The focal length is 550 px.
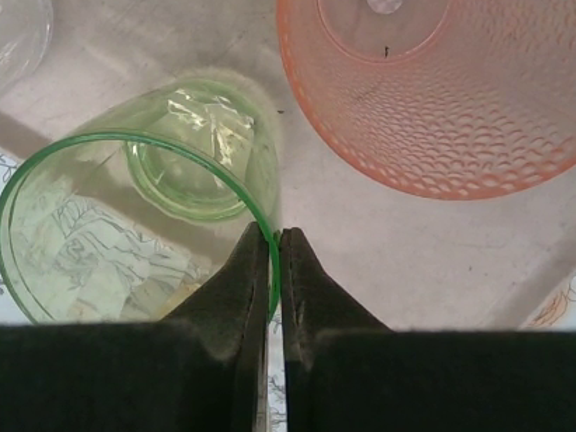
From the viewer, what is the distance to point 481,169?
117mm

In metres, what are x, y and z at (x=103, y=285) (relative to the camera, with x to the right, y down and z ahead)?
(-0.054, 0.020, 0.163)

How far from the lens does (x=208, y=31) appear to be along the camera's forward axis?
0.193 metres

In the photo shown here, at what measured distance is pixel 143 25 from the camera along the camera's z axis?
19.2 centimetres

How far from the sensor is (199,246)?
185 millimetres

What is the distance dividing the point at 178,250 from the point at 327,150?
0.070m

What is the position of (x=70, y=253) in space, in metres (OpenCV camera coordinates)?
(-0.063, 0.011, 0.161)

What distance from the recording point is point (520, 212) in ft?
0.740

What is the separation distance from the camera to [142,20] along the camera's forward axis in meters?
0.191

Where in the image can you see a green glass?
[72, 241]

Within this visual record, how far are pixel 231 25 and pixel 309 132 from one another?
0.049 metres

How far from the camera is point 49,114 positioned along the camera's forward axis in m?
0.205

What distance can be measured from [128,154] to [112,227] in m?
0.025

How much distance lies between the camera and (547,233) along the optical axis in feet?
0.754

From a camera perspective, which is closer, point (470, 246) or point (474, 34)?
point (474, 34)

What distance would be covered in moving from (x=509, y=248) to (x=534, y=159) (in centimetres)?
12.6

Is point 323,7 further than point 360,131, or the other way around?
point 323,7
